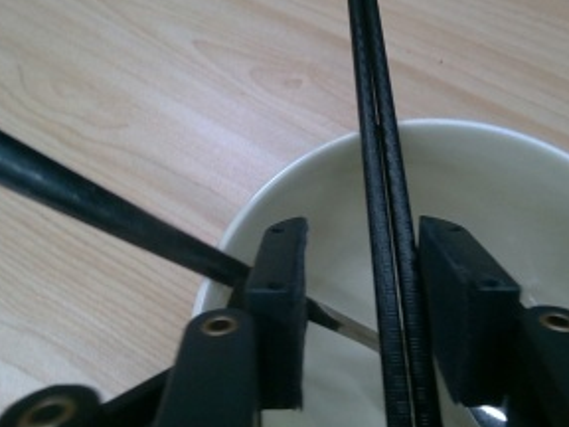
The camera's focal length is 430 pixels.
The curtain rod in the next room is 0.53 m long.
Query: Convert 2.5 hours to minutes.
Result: 150 minutes
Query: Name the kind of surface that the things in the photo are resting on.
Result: A light wood-grain surface
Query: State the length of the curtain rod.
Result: 0.53 m
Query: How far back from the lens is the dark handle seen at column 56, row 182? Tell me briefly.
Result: 8.8 cm from the camera.
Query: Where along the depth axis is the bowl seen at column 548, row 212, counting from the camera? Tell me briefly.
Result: About 11.8 cm from the camera.
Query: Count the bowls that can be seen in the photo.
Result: One bowl
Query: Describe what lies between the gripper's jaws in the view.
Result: A pair of thin black sticks that look like chopsticks appears between the jaws.
